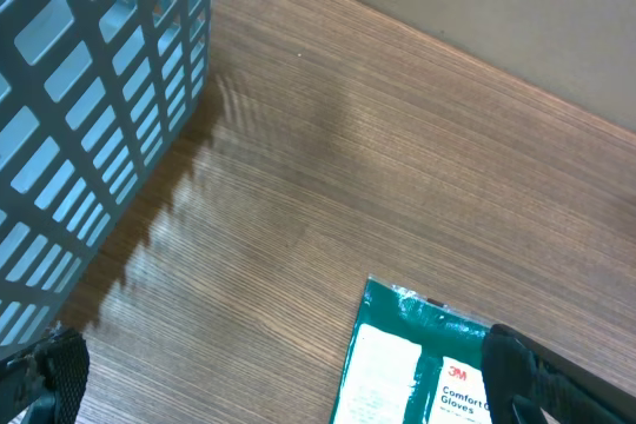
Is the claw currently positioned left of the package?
yep
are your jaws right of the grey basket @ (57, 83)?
yep
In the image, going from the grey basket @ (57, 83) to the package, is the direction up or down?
down
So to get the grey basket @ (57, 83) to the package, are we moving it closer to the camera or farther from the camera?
farther
